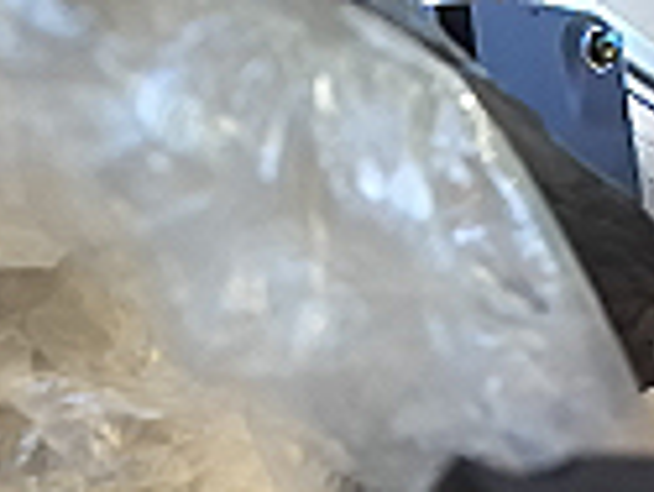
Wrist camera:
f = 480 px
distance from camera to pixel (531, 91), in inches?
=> approx. 22.8 in
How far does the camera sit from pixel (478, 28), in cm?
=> approx. 55.0 cm
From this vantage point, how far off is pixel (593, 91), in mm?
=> approx. 606 mm
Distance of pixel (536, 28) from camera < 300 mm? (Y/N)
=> N
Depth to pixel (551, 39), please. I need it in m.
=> approx. 0.581 m
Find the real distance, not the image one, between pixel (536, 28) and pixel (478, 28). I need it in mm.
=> approx. 79 mm
